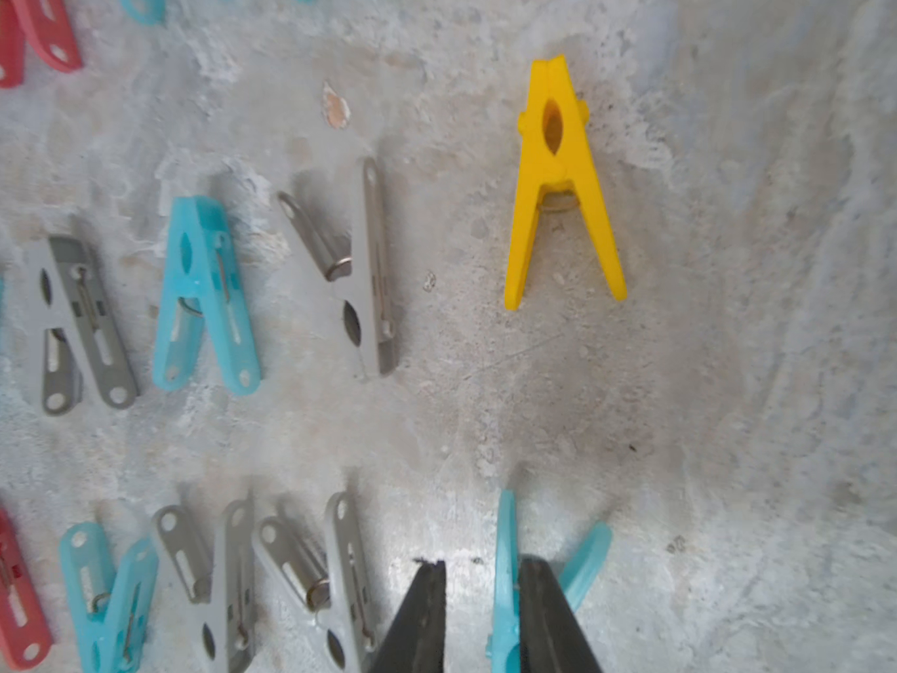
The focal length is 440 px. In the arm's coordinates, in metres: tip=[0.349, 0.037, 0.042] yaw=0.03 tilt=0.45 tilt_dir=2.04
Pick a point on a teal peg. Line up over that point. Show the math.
Teal peg: pixel (505, 545)
Going straight down, the gripper lands at: (508, 510)
Error right in the picture ≈ 0.000 m
Error up in the picture ≈ -0.009 m
Picture right, in the arm's axes = (cos(yaw), sin(yaw)) = (cos(0.03), sin(0.03)) = (1.000, 0.030)
Picture up, in the arm's axes = (-sin(yaw), cos(yaw)) = (-0.030, 1.000)
Move = error right × picture right + error up × picture up = 0.000 × (1.000, 0.030) + (-0.009) × (-0.030, 1.000) = (0.000, -0.009) m
Target = tip + move = (0.349, 0.037) + (0.000, -0.009) = (0.349, 0.028) m
Length of the move = √(0.000² + (-0.009)²) = 0.009 m
Lined up already (within 0.02 m)? 0.009 < 0.02, so yes
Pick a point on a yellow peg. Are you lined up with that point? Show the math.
Yellow peg: pixel (554, 167)
Going straight down, the gripper lands at: (508, 510)
Error right in the picture ≈ 0.013 m
Error up in the picture ≈ 0.086 m
Picture right, in the arm's axes = (cos(yaw), sin(yaw)) = (cos(0.03), sin(0.03)) = (1.000, 0.030)
Picture up, in the arm's axes = (-sin(yaw), cos(yaw)) = (-0.030, 1.000)
Move = error right × picture right + error up × picture up = 0.013 × (1.000, 0.030) + 0.086 × (-0.030, 1.000) = (0.010, 0.086) m
Target = tip + move = (0.349, 0.037) + (0.010, 0.086) = (0.359, 0.123) m
Length of the move = √(0.010² + 0.086²) = 0.087 m
Lined up (within 0.02 m)? 0.087 ≥ 0.02, so no
